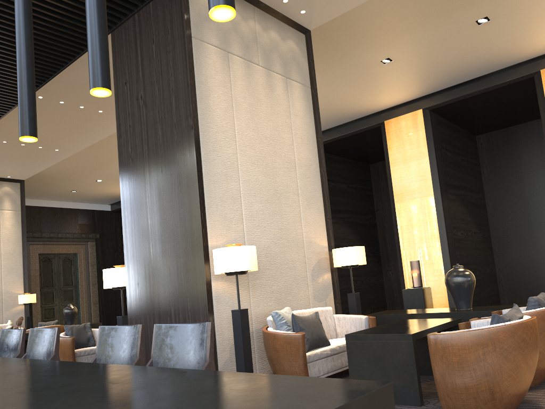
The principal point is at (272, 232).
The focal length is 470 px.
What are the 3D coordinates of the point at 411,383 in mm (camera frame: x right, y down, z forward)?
(1013, 1101, 3443)

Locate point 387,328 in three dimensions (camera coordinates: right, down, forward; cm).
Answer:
(96, 81, 394)

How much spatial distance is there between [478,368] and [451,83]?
7.24 m

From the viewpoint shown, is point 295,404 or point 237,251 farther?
point 237,251

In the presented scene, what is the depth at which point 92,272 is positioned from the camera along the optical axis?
1599cm

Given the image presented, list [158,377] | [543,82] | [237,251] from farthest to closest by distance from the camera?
1. [543,82]
2. [237,251]
3. [158,377]

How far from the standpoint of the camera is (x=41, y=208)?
1506 centimetres

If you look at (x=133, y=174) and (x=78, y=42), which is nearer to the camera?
(x=133, y=174)

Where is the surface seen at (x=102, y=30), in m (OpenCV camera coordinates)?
(-0.50, -0.60, 1.39)

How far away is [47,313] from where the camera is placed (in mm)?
14881

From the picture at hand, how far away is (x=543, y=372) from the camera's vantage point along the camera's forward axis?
11.9ft

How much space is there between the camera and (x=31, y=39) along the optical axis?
176 cm

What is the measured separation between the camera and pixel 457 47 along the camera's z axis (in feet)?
24.2

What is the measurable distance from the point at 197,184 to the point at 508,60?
6.55 metres

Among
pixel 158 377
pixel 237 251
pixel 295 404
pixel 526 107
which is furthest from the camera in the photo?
pixel 526 107

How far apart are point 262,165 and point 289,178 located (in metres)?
0.45

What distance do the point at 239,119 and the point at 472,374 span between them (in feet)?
10.5

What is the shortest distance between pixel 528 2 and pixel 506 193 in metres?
5.61

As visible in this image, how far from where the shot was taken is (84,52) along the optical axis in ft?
18.4

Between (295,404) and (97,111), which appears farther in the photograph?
(97,111)

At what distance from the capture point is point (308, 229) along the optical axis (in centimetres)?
545

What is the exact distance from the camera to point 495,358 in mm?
2894

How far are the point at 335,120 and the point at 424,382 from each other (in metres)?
7.18
